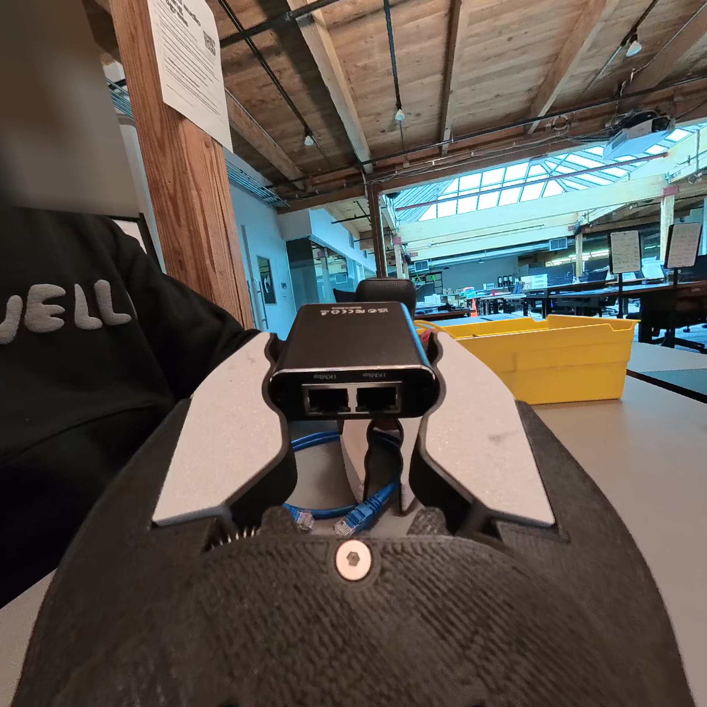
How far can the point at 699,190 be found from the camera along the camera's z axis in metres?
4.974

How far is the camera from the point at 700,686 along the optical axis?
0.372ft

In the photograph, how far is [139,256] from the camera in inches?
15.04

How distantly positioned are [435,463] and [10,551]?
0.329 metres

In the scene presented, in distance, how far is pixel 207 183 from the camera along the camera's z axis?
0.901m

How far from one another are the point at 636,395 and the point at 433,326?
1.077 feet

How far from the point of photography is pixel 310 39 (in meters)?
2.516

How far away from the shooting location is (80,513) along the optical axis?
256 millimetres

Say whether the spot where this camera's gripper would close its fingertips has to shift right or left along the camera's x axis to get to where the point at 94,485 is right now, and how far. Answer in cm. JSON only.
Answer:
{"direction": "left", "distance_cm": 23.6}

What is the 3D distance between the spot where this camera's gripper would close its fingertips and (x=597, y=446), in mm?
290

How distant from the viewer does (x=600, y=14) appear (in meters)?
2.639

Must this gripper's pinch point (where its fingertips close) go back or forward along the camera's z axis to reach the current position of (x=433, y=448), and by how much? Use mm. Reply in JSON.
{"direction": "back", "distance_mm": 70}

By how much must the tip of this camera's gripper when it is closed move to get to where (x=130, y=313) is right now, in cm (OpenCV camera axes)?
(-25.4, -3.8, 19.4)

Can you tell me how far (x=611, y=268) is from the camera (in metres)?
2.320

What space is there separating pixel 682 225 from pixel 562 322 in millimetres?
2858

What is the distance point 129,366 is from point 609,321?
60.9 centimetres

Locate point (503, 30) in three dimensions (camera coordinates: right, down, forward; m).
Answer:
(1.509, -3.237, 2.975)

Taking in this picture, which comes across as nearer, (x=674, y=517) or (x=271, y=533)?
(x=271, y=533)

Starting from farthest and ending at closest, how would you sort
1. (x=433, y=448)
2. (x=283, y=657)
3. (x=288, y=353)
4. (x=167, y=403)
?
(x=167, y=403) → (x=288, y=353) → (x=433, y=448) → (x=283, y=657)

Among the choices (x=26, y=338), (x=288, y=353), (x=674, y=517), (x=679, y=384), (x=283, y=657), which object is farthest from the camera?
(x=679, y=384)

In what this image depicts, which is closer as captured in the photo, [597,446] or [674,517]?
[674,517]

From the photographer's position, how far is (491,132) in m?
4.530

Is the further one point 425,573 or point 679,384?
point 679,384

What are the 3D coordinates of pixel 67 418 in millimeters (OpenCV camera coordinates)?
(-248, 57, 258)

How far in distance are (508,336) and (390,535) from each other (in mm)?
286

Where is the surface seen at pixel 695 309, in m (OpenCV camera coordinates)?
(3.095, -0.402, 2.685)

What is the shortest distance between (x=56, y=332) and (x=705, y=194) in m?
8.194
